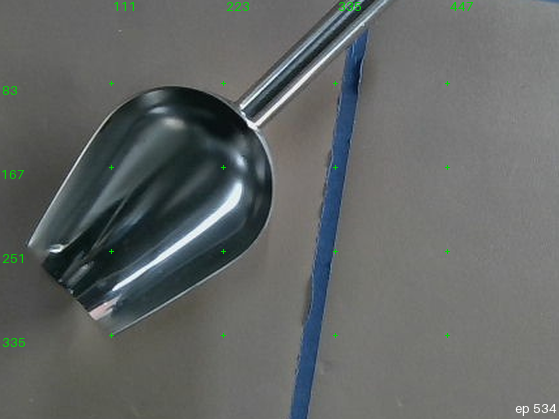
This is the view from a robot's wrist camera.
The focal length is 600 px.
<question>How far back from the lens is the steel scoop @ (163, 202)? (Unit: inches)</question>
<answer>about 12.5 inches</answer>
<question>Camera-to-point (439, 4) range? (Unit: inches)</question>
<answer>about 13.0 inches</answer>
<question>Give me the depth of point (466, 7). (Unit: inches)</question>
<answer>about 13.0 inches</answer>
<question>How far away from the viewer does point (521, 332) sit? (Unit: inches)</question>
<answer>about 13.7 inches</answer>
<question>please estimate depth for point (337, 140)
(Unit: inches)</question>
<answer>about 13.3 inches</answer>
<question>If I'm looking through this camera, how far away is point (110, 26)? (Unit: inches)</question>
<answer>about 13.1 inches</answer>
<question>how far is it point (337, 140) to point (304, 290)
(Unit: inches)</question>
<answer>about 3.4 inches</answer>
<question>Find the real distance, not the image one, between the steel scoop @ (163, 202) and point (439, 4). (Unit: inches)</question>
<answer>about 7.3 inches</answer>
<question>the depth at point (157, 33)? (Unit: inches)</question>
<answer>about 13.1 inches</answer>
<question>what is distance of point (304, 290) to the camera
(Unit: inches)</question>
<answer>about 13.7 inches</answer>
